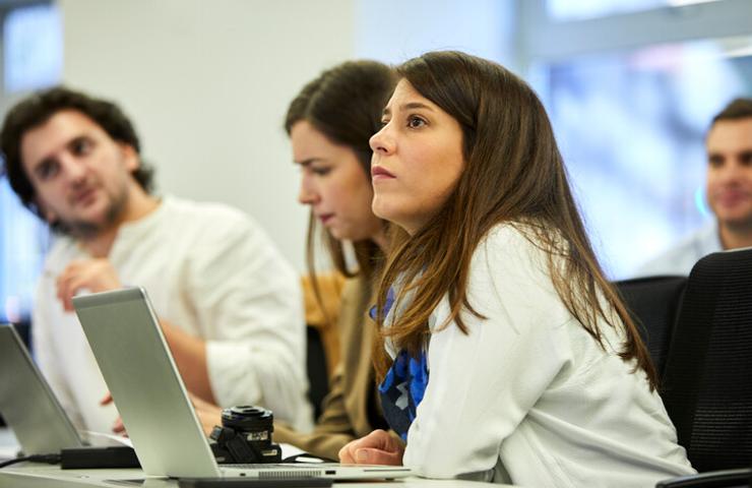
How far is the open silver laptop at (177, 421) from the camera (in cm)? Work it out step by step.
Edge pixels: (83, 296), (357, 480)
Actual size ≈ 38.4 cm
Apparent size = √((357 - 83)² + (480 - 296)²) = 330 px
Focal length ≈ 2940 px
Depth = focal length × actual size / apparent size = 2940 × 38.4 / 330 = 342.1 cm
